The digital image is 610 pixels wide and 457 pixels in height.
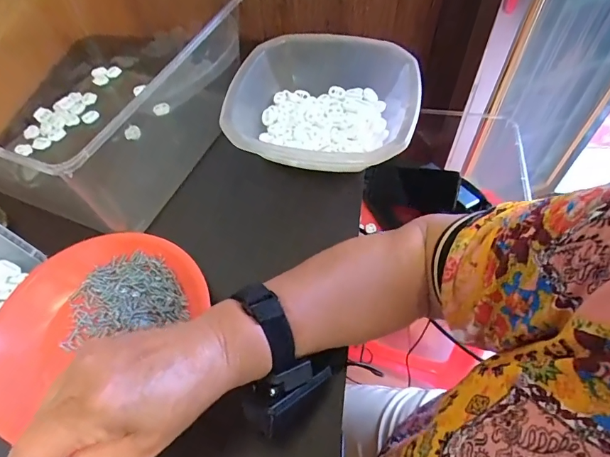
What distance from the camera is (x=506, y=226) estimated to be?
283mm

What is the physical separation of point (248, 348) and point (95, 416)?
0.099 metres

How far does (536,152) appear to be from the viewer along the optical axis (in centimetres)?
99.6

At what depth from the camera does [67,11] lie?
25.57 inches

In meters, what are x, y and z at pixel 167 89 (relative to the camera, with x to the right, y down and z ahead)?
(-0.182, -0.185, 0.536)

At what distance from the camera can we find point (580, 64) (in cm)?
80.8

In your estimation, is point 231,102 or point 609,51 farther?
point 609,51

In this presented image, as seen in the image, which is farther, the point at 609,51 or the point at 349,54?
the point at 609,51

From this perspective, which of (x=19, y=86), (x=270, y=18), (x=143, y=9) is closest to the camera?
(x=270, y=18)

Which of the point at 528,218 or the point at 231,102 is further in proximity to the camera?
the point at 231,102

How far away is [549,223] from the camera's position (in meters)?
0.253

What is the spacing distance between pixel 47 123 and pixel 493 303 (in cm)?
57.5

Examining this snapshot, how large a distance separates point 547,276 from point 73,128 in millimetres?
568

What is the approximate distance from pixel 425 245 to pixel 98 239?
12.44 inches

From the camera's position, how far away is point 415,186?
771mm

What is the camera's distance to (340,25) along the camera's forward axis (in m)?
0.760

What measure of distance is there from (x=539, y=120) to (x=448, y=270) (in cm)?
78.2

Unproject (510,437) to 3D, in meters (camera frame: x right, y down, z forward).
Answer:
(0.107, 0.109, 0.211)

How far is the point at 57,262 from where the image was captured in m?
0.393

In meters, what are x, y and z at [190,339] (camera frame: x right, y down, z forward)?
(-0.075, 0.073, 0.266)

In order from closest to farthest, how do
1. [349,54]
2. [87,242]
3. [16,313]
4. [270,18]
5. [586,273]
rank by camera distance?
[586,273] < [16,313] < [87,242] < [349,54] < [270,18]

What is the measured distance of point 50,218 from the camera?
1.581 ft

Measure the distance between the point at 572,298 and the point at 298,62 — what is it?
16.43 inches
